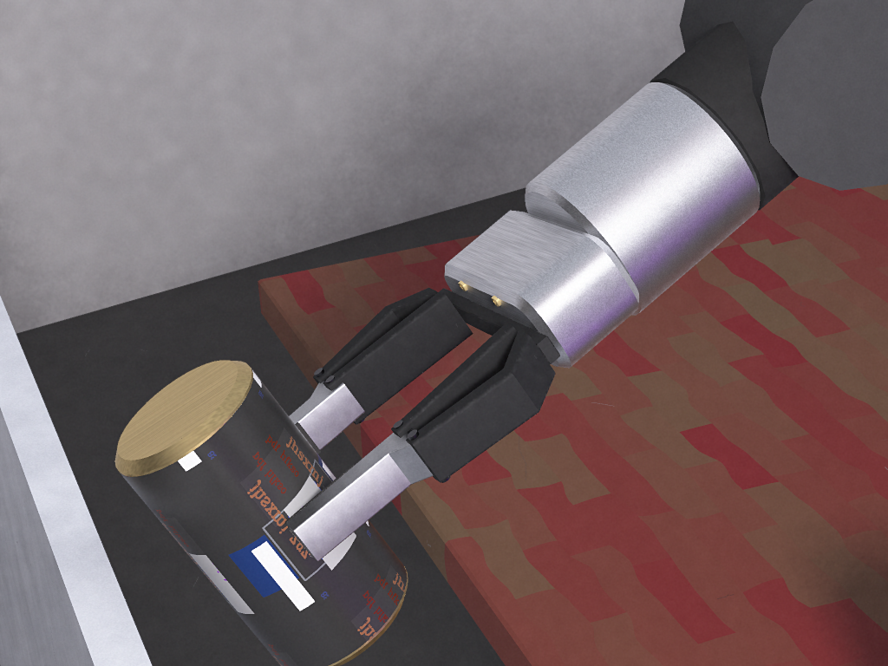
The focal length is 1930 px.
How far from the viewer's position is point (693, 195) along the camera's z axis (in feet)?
2.603

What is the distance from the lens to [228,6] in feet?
10.859

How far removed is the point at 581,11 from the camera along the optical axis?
3703 mm

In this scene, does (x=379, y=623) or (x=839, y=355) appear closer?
(x=379, y=623)

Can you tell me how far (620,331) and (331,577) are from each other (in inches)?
22.74

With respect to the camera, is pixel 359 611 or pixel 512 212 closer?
pixel 359 611

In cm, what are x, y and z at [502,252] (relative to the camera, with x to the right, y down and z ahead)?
(2.5, -3.4, 81.1)

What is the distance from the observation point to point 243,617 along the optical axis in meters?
0.784

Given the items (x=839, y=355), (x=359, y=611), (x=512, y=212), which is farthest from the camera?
(x=839, y=355)

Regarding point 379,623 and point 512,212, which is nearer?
point 379,623

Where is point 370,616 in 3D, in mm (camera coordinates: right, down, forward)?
(-30, 114, 778)

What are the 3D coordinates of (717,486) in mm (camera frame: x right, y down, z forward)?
(160, 90, 1128)

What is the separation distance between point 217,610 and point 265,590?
71.60 inches

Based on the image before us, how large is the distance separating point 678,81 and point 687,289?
56.5 cm

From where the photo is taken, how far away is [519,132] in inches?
146.90

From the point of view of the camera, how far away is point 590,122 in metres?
3.813

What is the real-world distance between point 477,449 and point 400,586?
80mm

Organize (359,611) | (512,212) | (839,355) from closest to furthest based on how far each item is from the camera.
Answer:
(359,611) → (512,212) → (839,355)

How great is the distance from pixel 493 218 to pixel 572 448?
2503mm

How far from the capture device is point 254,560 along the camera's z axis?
75.7cm

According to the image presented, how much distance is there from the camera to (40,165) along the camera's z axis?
3236mm

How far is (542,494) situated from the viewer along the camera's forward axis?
113.0cm

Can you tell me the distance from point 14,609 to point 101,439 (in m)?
1.849
